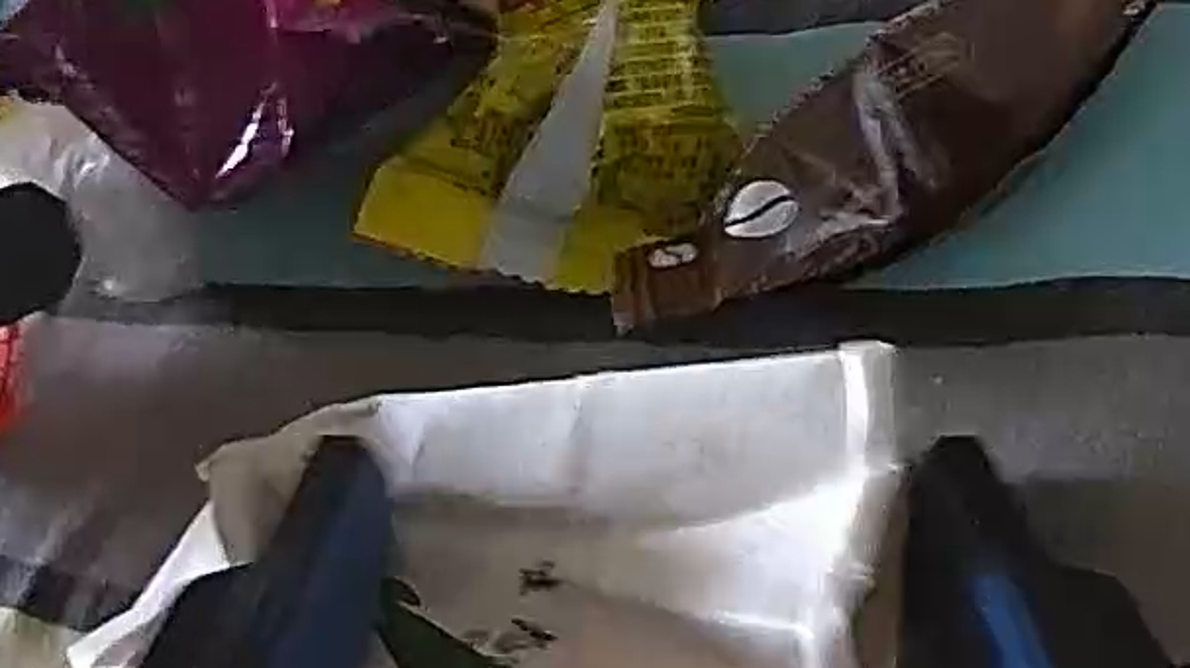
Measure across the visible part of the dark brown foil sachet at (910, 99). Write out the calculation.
Actual span ≈ 2.3 cm
Edge pixels: (866, 45), (988, 193)
Span in the image = √((988 − 866)² + (193 − 45)²) = 192 px
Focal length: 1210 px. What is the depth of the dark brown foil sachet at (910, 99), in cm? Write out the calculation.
Depth = focal length × actual span / span in the image = 1210 × 2.3 / 192 = 14.5 cm
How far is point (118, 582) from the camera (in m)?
0.151
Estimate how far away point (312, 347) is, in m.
0.165
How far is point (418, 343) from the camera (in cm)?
16.0
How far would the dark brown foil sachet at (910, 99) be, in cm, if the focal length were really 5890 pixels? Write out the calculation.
Depth = focal length × actual span / span in the image = 5890 × 2.3 / 192 = 70.6 cm
